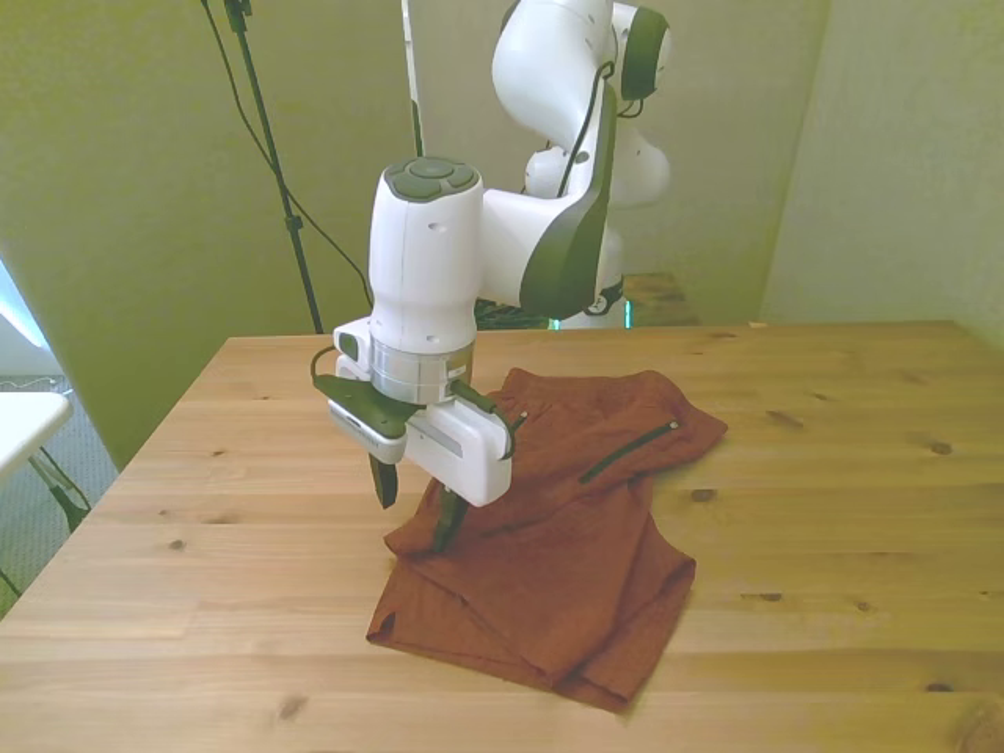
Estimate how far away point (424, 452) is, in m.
0.536
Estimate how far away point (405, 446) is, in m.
0.554
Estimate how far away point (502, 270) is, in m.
0.508
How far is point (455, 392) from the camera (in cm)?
50.0
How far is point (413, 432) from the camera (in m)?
0.538
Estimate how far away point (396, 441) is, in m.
0.563
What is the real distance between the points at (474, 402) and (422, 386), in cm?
4.3
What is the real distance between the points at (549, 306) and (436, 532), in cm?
23.6
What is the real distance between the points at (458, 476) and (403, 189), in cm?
23.0
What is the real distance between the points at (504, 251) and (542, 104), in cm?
19.5
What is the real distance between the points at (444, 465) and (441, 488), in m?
0.038
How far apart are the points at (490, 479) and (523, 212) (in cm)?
21.8
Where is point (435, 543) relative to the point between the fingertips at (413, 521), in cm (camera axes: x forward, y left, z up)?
-3.8, -2.6, -1.2
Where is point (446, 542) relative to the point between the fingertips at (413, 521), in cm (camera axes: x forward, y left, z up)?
-3.2, -3.6, -1.2
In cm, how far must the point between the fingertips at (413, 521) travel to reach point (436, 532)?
5.4
